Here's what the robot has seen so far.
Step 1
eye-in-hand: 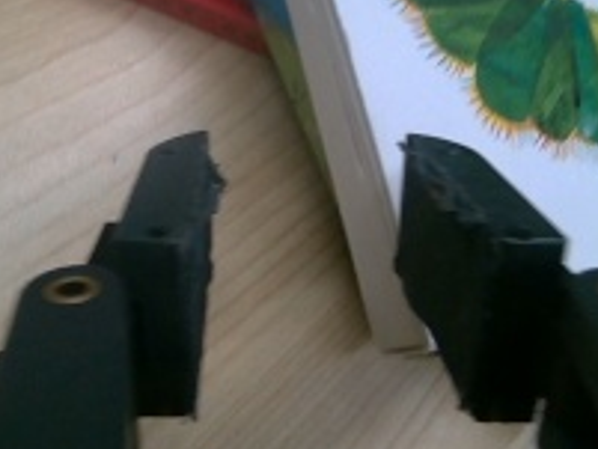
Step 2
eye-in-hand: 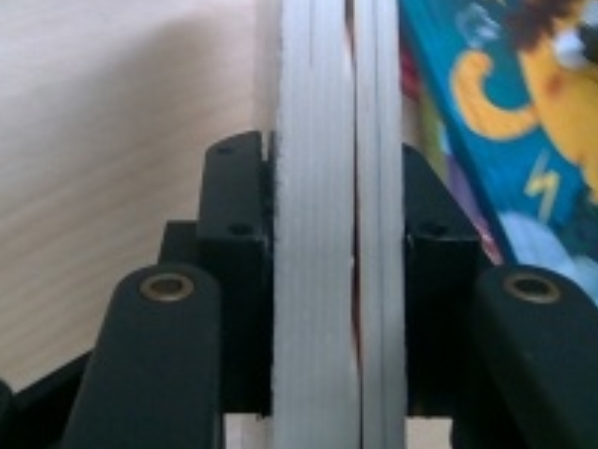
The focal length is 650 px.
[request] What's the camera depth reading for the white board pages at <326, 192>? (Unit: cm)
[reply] 8.1cm
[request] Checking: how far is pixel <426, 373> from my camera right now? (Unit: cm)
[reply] 8.8cm
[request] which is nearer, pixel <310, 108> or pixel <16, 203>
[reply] Pixel <310, 108>
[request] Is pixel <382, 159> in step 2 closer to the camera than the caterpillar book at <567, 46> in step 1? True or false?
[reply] True
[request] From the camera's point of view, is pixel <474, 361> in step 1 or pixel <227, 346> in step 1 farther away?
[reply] Pixel <227, 346> in step 1
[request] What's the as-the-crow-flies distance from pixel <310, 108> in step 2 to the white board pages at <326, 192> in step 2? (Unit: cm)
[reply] 1.1cm
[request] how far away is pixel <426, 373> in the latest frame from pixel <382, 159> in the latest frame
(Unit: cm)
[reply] 2.9cm
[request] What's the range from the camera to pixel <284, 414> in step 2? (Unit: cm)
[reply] 7.7cm
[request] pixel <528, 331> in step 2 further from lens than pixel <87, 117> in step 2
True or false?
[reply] False
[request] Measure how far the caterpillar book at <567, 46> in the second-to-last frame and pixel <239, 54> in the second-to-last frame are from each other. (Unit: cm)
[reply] 7.7cm
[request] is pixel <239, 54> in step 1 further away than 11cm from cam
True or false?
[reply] True
